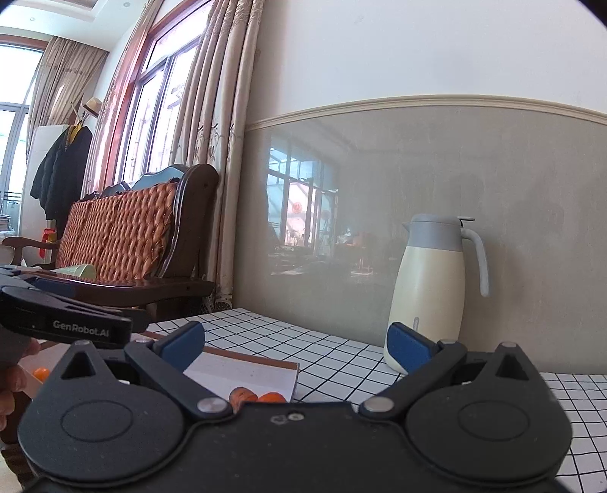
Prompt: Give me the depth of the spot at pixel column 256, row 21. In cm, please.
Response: about 76.3 cm

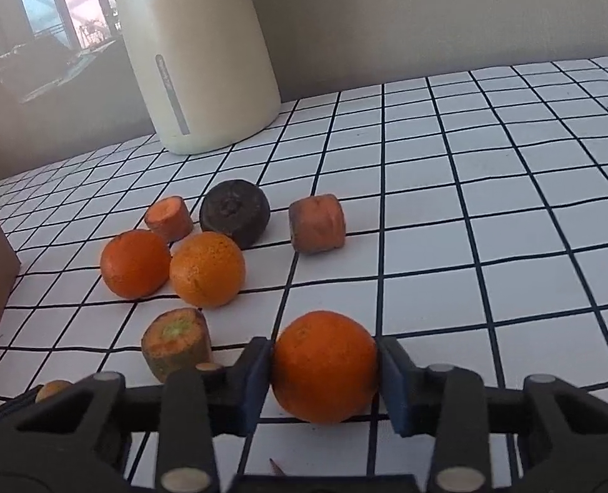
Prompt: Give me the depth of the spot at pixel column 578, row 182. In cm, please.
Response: about 23.7 cm

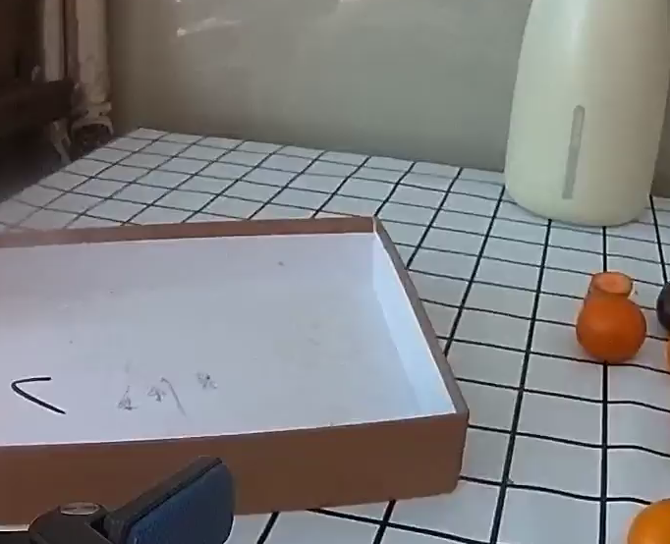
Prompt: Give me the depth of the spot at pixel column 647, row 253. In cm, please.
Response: about 54.6 cm

